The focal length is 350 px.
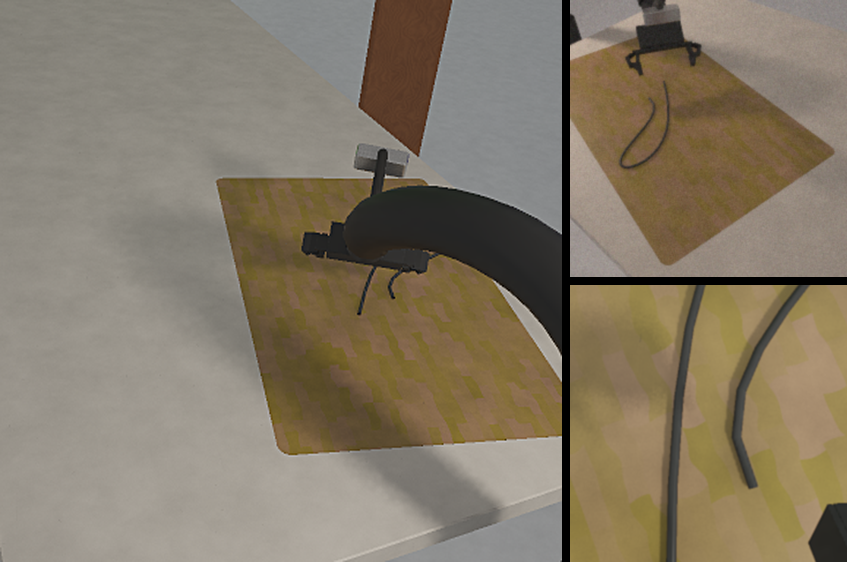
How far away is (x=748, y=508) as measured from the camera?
0.194 metres

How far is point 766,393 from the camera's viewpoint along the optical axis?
0.659 feet

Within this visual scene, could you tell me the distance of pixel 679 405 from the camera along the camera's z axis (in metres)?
0.187

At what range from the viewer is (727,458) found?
19.4 centimetres

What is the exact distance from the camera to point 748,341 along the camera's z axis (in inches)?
7.94

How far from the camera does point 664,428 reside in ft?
0.623

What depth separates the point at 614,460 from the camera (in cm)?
18.4

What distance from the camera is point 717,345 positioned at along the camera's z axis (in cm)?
19.9

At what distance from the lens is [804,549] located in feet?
0.646
